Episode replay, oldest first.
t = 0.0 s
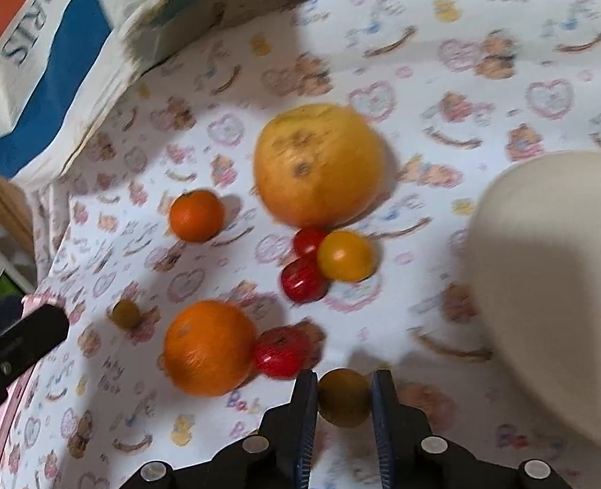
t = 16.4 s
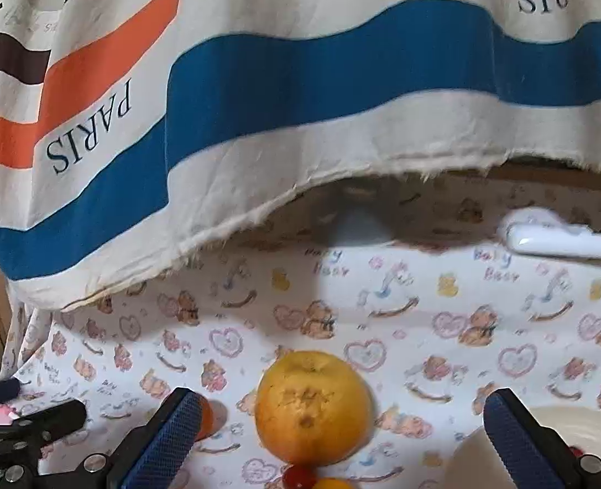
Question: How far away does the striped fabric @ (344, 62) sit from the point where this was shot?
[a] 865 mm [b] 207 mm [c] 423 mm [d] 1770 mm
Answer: b

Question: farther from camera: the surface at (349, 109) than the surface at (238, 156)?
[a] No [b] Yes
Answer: b

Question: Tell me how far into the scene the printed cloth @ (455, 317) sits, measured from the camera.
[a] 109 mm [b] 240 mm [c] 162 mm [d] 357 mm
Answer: b

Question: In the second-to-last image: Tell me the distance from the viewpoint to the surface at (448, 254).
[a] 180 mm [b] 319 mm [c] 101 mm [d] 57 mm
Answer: a

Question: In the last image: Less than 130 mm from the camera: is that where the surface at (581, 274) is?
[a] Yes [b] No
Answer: b

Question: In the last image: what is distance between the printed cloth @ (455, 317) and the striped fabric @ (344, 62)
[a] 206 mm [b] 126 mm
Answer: a

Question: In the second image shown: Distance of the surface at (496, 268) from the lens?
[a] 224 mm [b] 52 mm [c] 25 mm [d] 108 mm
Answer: a

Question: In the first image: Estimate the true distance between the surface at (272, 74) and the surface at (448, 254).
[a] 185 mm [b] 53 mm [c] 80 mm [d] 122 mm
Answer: a

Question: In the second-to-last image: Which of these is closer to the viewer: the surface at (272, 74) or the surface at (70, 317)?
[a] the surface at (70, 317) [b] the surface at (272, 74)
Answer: b

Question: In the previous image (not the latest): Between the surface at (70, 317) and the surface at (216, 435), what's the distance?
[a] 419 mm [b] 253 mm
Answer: b

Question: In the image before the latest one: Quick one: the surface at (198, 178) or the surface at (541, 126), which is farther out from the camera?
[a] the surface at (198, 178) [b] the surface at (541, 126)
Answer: a

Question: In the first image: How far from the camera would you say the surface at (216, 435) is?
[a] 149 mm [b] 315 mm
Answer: a

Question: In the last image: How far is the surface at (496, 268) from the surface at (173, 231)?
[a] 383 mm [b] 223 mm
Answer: b

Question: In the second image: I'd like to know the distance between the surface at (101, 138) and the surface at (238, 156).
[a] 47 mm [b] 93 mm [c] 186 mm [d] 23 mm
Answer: c

